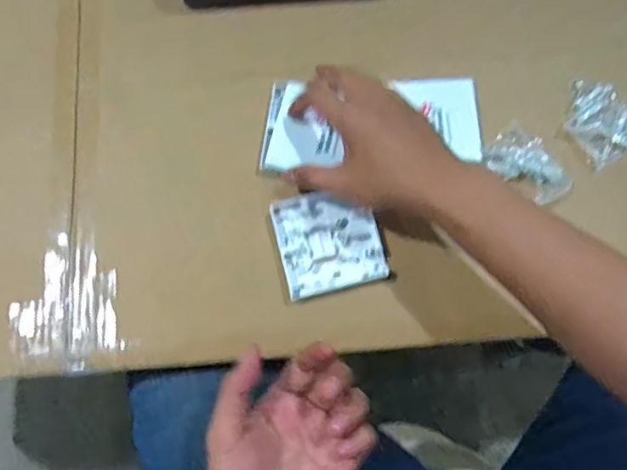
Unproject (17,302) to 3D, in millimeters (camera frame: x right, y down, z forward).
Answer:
(-264, 60, 505)

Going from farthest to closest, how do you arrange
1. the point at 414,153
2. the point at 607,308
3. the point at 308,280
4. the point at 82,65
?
the point at 82,65 > the point at 308,280 > the point at 414,153 > the point at 607,308

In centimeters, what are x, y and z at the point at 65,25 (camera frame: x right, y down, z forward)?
(-25.0, -21.1, 57.3)

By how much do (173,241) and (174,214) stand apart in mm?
25

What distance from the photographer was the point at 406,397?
114.1cm

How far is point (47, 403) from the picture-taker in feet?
3.810

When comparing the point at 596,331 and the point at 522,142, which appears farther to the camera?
the point at 522,142

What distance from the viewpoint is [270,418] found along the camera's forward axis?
40.1cm

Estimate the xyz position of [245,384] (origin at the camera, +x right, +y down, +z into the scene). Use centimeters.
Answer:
(-4.4, 9.8, 36.9)

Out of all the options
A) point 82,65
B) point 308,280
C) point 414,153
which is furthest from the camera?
point 82,65

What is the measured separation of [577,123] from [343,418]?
342 millimetres

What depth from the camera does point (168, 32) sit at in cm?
55.7

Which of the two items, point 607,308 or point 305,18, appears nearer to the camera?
point 607,308

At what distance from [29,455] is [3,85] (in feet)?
2.923

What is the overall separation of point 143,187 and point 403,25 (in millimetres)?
300

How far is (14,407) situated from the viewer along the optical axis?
116.4cm

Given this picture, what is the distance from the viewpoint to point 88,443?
1156 millimetres

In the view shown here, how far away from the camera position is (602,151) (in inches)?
20.03

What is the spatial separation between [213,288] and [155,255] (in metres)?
0.061

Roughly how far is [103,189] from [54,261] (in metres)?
0.079

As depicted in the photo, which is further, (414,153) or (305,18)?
(305,18)

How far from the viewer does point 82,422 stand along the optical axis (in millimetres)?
1159

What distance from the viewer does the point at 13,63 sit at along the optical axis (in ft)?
1.851
